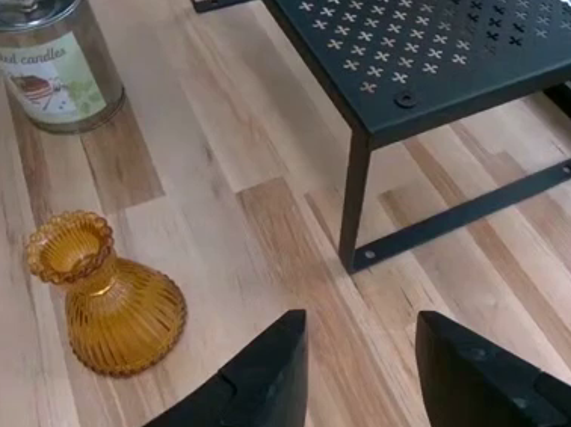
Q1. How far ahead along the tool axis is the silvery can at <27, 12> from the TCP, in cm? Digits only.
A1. 24.3

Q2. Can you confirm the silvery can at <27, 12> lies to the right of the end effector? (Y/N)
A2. N

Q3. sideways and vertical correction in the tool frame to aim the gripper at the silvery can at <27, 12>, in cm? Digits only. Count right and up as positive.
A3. -19.9, 8.6

